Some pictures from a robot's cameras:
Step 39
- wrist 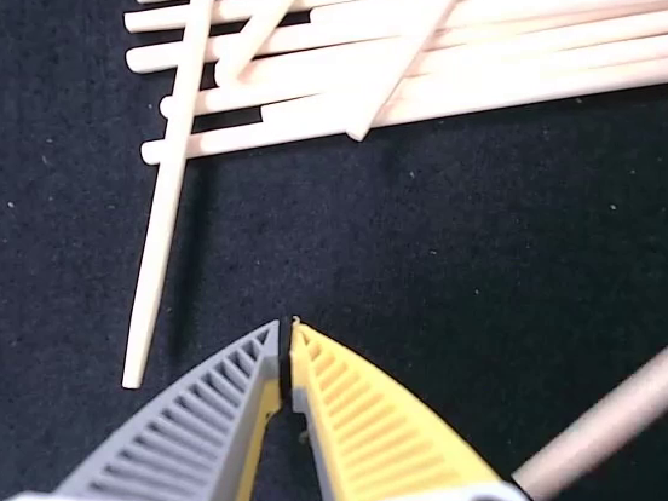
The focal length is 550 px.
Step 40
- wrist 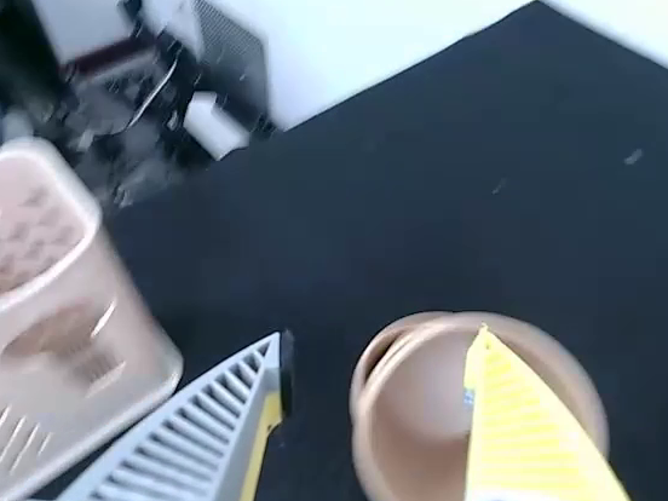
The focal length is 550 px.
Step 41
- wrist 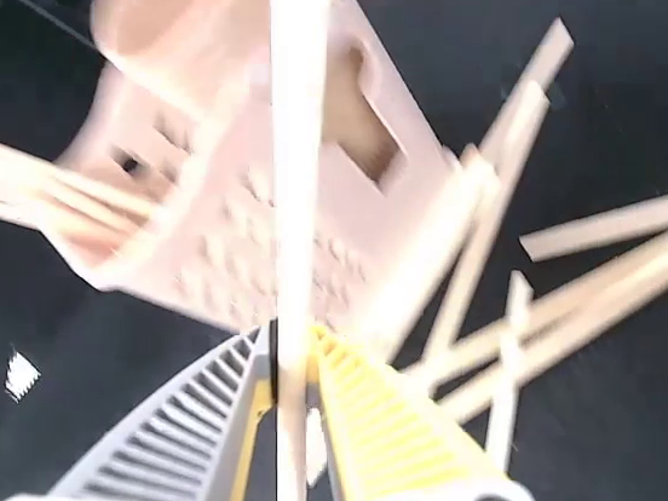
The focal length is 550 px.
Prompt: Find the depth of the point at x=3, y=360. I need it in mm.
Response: 504mm

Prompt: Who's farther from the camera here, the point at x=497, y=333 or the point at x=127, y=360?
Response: the point at x=127, y=360

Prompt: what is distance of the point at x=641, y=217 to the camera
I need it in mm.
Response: 267mm

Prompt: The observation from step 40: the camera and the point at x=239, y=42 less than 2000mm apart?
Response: yes

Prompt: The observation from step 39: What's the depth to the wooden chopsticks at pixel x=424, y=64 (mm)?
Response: 133mm

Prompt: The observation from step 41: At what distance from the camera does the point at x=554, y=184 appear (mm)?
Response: 296mm

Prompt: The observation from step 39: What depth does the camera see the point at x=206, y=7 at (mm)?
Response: 134mm

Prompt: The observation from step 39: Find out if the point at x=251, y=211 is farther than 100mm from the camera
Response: yes

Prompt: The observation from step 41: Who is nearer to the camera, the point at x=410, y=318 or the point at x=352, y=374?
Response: the point at x=352, y=374

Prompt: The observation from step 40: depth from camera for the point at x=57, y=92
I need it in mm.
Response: 1544mm

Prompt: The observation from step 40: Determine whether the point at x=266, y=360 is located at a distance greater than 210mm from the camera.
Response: no

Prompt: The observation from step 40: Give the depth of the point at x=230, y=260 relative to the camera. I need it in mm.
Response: 395mm

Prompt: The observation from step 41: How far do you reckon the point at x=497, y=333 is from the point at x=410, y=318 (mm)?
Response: 48mm

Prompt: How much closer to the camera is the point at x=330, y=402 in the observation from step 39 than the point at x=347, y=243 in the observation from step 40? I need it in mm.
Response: 304mm

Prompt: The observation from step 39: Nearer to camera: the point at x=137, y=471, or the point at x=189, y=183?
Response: the point at x=137, y=471

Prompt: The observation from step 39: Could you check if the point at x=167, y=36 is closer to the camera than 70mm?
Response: no

